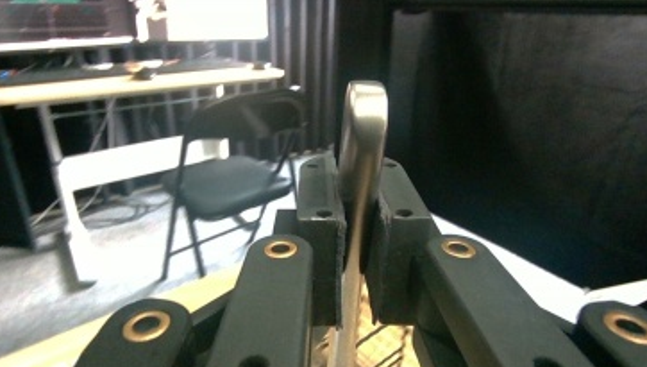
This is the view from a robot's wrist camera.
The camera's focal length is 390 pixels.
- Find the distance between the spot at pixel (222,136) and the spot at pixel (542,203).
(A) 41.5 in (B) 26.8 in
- (A)
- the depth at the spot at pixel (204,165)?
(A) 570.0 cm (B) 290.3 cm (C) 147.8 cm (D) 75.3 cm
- (C)
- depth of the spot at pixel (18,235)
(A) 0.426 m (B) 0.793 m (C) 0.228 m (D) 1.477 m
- (D)
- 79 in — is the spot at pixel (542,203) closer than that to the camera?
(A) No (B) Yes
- (B)
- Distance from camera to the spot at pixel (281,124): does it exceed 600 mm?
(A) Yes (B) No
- (A)
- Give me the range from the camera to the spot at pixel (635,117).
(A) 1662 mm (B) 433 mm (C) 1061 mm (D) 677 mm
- (C)
